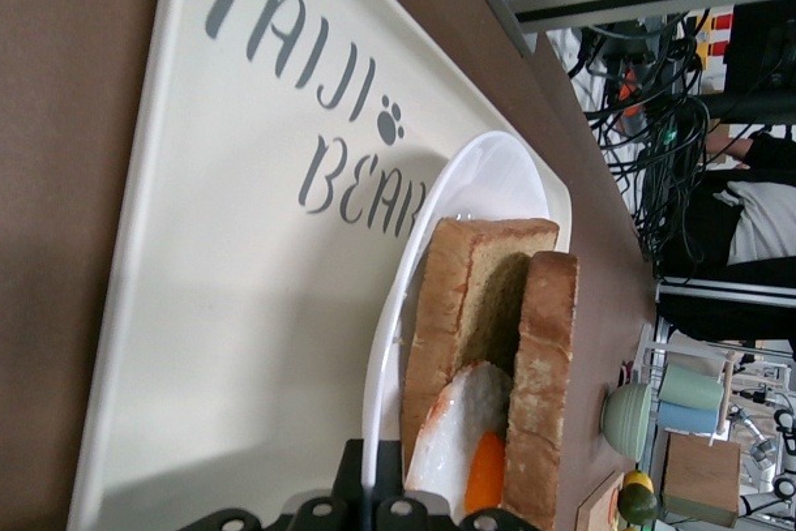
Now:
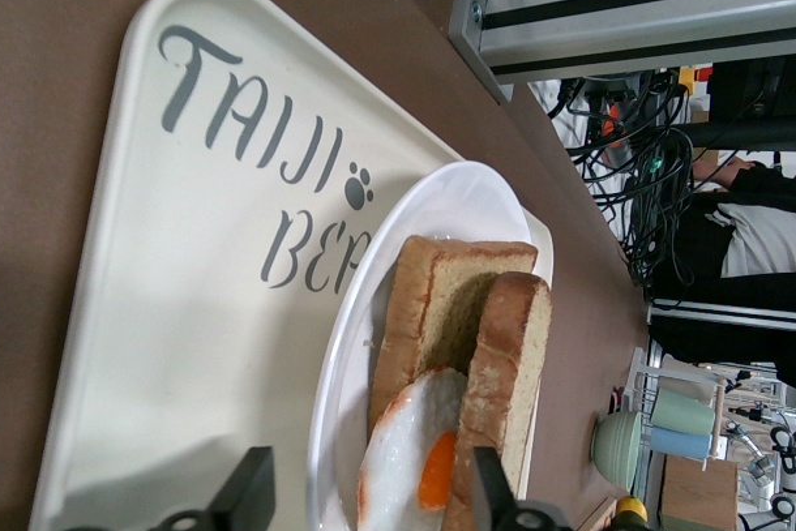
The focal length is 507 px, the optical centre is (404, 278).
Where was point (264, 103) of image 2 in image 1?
[302, 22]
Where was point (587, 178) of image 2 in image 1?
[603, 145]
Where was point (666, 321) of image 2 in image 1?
[674, 299]
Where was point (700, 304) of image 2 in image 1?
[709, 282]
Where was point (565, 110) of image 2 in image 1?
[584, 70]
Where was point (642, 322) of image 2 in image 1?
[651, 300]
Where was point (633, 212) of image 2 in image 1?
[645, 184]
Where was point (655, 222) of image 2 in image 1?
[667, 196]
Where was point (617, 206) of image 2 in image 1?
[631, 177]
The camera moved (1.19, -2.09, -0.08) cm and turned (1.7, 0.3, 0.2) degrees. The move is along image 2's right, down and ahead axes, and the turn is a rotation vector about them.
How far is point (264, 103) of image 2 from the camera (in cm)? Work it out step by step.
In image 1: (302, 22)
Lens distortion: small
With the camera's turn undone = (302, 22) rotated by (-1.7, -0.3, -0.2) degrees = (300, 41)
Disparity in y = 41 - 103 = -62 px
Pixels from centre = 41 - 278 = -237 px
Depth = (focal length × move down - pixels from centre × move ahead) / disparity = (507 × (-2.09) - (-237) × (-0.08)) / (-62) = (-1059.63 - 18.96) / (-62) = -1078.59 / (-62) = 17.4 cm
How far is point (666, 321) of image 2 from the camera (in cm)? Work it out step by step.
In image 1: (674, 299)
Lens distortion: small
With the camera's turn undone = (674, 299) rotated by (-1.7, -0.3, -0.2) degrees = (671, 313)
Disparity in y = 313 - 321 = -8 px, too small to triangulate
Estimated depth ≈ 127.6 cm
